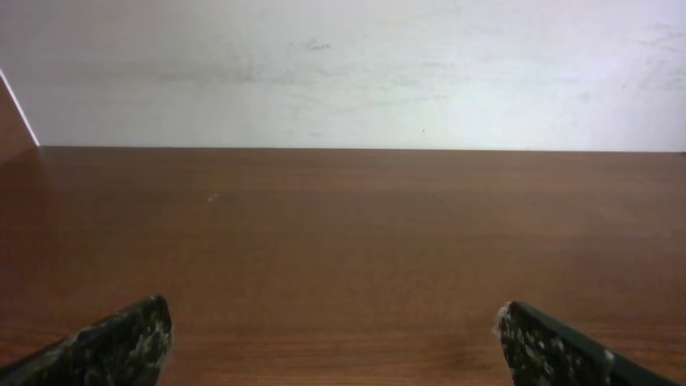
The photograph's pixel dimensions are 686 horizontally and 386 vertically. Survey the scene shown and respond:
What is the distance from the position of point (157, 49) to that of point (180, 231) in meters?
0.323

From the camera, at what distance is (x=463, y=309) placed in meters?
0.313

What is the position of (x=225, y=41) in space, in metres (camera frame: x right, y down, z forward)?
(-0.185, -0.238, 0.542)

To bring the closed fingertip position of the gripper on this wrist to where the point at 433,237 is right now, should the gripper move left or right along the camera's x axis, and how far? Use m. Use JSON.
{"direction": "right", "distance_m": 0.105}

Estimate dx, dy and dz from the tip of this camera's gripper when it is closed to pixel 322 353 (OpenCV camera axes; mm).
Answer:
(-16, 93, 179)

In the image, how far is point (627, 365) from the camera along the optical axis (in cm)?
6.2

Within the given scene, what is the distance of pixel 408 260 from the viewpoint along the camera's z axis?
37.0 cm

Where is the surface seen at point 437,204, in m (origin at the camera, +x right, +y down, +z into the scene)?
(0.126, 0.014, 0.468)

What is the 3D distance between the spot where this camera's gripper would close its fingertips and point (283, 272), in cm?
26.8

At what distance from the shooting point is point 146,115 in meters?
0.602

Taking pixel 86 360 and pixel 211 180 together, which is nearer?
pixel 86 360

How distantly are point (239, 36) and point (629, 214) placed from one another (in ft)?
1.990

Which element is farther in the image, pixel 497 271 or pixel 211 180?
pixel 211 180

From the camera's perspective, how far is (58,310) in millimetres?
306

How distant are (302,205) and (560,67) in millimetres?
470

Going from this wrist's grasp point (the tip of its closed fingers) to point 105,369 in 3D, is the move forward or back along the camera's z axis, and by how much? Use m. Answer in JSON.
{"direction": "back", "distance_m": 0.027}

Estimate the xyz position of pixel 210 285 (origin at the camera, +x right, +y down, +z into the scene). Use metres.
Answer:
(-0.129, 0.089, 0.335)

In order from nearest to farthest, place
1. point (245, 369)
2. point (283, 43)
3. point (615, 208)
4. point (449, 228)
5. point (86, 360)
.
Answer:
1. point (86, 360)
2. point (245, 369)
3. point (449, 228)
4. point (615, 208)
5. point (283, 43)

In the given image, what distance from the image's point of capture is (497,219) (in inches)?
17.27

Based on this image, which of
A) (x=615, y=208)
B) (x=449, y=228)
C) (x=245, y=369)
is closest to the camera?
(x=245, y=369)

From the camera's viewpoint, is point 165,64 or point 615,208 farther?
point 165,64

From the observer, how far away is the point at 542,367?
81mm

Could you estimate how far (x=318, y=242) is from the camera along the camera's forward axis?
15.53 inches

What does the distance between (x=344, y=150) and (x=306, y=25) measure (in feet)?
0.693

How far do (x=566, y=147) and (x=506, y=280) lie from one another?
41.0 cm

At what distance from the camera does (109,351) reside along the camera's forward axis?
2.72 inches

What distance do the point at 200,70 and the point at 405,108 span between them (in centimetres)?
34.4
